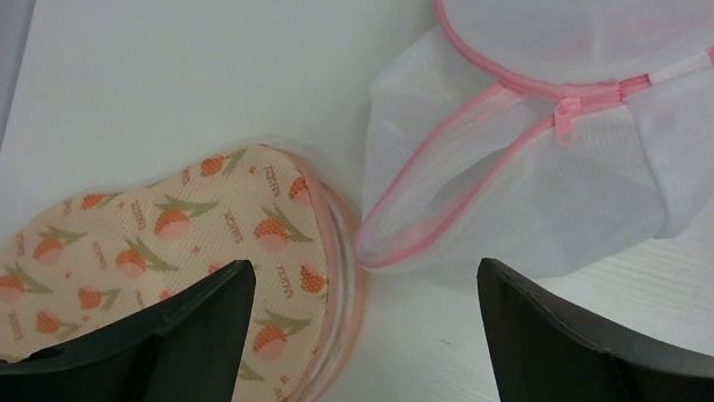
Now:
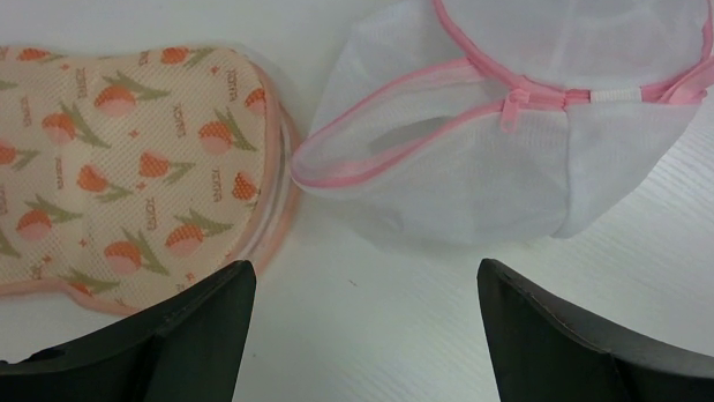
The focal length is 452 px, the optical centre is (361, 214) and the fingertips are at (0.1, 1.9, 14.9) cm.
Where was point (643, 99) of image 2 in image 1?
[713, 63]
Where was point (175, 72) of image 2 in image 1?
[217, 181]
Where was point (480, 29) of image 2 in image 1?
[504, 50]
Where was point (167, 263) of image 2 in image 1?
[260, 370]
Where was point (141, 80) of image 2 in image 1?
[189, 198]
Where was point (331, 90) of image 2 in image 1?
[371, 162]
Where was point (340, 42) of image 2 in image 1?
[365, 106]
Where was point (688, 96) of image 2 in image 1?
out of view
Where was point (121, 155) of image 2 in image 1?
[190, 273]
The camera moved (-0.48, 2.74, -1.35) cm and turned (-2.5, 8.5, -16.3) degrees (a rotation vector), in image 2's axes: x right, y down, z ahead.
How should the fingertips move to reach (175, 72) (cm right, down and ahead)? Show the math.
Match in image 1: (217, 181)
Lens distortion: small
With the camera's turn undone = (217, 181) rotated by (2.5, -8.5, 16.3) degrees = (158, 107)
Parallax in y = 107 − 72 = 35 px
Pixels from centre = 107 − 214 = -107 px
Depth = (focal length × move down − pixels from centre × move ahead) ÷ parallax = (452 × 2.74 − (-107) × (-1.35)) ÷ 35 = (1238.48 − 144.45) ÷ 35 = 1094.03 ÷ 35 = 31.3 cm
Right of the camera ≈ -13.0 cm
Down from the camera ≈ -10.0 cm
From the fingertips = (right, down, depth) − fingertips = (-13.0, -10.0, 31.3) − (0.1, 1.9, 14.9) = (-13.1, -11.9, 16.4) cm
Between the fingers? no
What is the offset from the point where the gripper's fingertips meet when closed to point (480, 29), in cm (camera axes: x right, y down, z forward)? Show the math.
Match in image 1: (504, 50)
Lens distortion: small
With the camera's turn undone = (504, 50) rotated by (2.5, -8.5, 16.3) degrees = (477, 71)
Parallax in y = 71 − 29 = 42 px
Pixels from centre = 71 − 214 = -143 px
Depth = (focal length × move down − pixels from centre × move ahead) ÷ parallax = (452 × 2.74 − (-143) × (-1.35)) ÷ 42 = (1238.48 − 193.05) ÷ 42 = 1045.43 ÷ 42 = 24.9 cm
Right of the camera = (x − centre x) × depth ÷ focal length = (480 − 361) × 24.9 ÷ 452 = 6.6 cm
Down from the camera = (y − centre y) × depth ÷ focal length = (29 − 214) × 24.9 ÷ 452 = -10.2 cm
From the fingertips = (right, down, depth) − fingertips = (6.6, -10.2, 24.9) − (0.1, 1.9, 14.9) = (6.5, -12.1, 10.0) cm
Between the fingers? no
